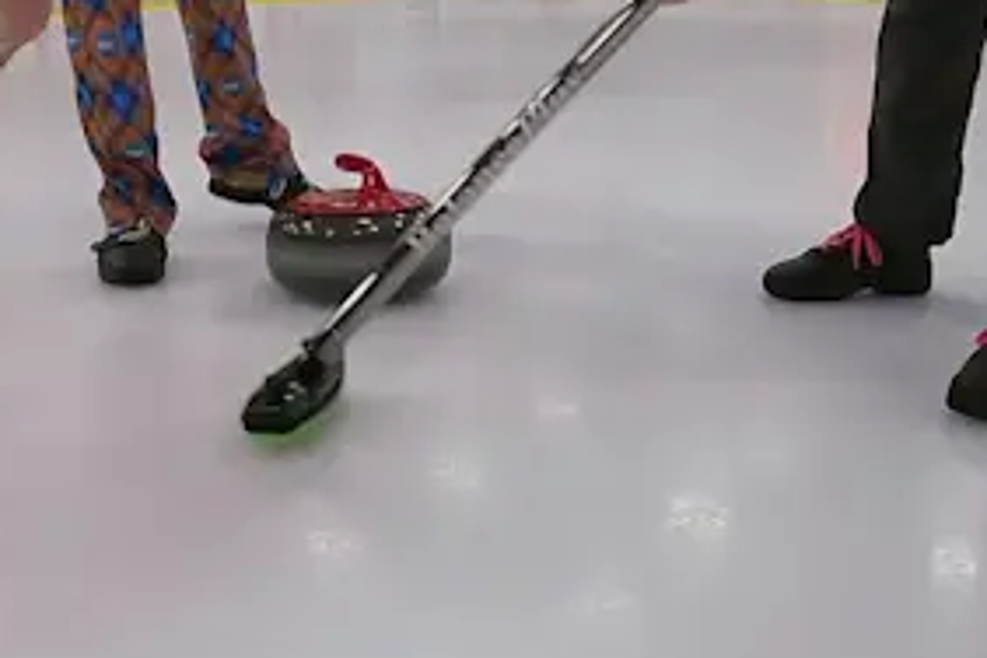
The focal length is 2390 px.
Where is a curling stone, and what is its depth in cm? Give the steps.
Pixel: (348, 236)
Edges: (267, 250), (446, 239)
Apparent size = sqrt((446 - 267)**2 + (250 - 239)**2) = 179 px
Physical size ~ 27.8 cm
Distance from the camera = focal length * physical size / apparent size = 2390 * 27.8 / 179 = 371.2 cm
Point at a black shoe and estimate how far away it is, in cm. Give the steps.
Pixel: (848, 271)
Edges: (761, 278), (932, 264)
Apparent size = sqrt((932 - 761)**2 + (278 - 264)**2) = 172 px
Physical size ~ 27.9 cm
Distance from the camera = focal length * physical size / apparent size = 2390 * 27.9 / 172 = 387.7 cm
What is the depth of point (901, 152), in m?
3.76
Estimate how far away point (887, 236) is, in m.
3.86
